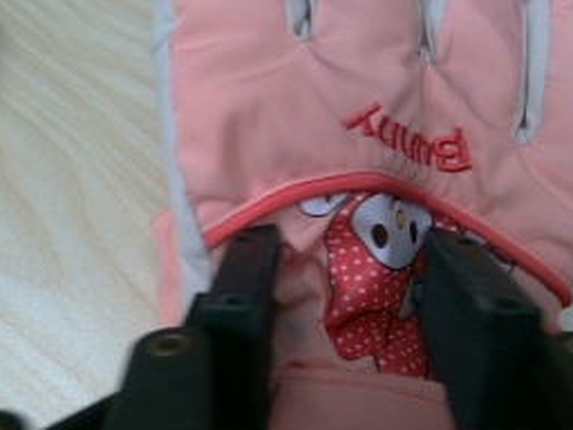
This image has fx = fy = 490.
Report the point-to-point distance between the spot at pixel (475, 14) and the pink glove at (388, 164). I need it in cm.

Around 4.5 cm.

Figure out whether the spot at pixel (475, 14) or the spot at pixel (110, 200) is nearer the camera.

The spot at pixel (475, 14).

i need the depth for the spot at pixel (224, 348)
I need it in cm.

Around 6.9 cm.

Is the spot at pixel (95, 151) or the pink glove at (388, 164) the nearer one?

The pink glove at (388, 164).

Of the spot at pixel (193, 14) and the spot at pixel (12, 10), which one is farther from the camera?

The spot at pixel (12, 10).

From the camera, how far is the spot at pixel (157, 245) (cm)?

Around 13.3 cm.

